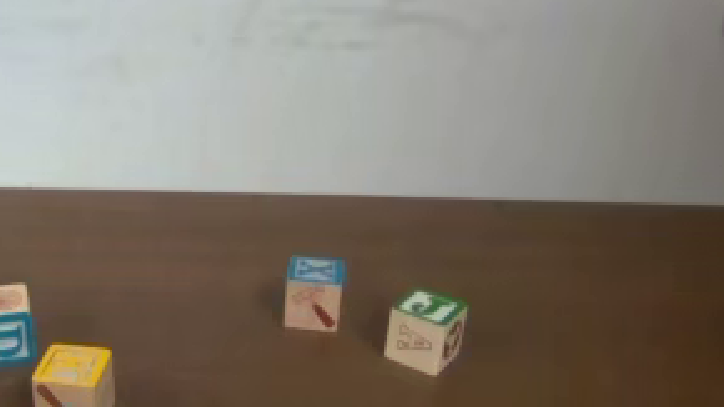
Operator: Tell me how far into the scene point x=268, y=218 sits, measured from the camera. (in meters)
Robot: Roughly 0.602 meters
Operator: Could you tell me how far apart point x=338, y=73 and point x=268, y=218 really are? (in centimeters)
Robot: Roughly 11.8 centimeters
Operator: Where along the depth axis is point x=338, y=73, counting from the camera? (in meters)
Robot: Roughly 0.618 meters
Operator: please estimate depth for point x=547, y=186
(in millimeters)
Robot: Roughly 682 millimeters
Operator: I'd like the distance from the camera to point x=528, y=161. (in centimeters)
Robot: Roughly 67.0 centimeters
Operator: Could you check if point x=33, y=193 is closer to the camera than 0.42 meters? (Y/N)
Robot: N
